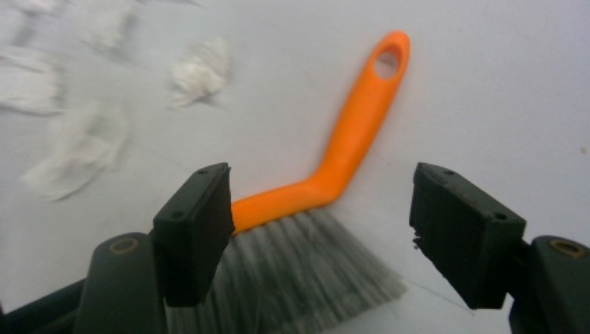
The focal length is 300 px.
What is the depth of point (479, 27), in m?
0.194
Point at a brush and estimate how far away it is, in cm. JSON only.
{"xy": [299, 280], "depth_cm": 15.2}
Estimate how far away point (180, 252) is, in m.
0.069
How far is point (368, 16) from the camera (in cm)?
19.6
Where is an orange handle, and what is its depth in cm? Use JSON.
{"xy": [306, 195], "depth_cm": 15.6}
